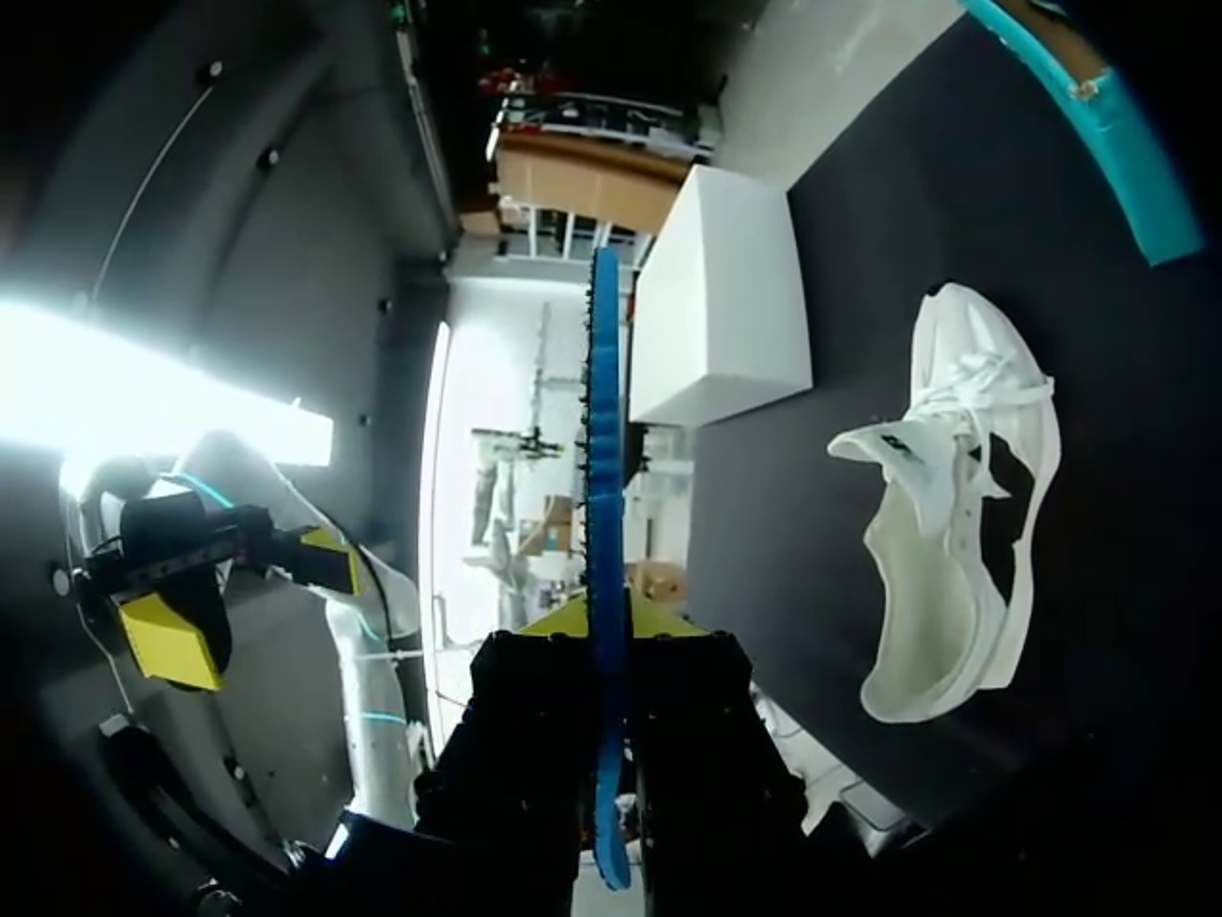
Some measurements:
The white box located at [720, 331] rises 5.7 in from the table.
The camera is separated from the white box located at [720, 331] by 16.2 in.
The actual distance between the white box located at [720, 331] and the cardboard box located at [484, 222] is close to 194.0 in.
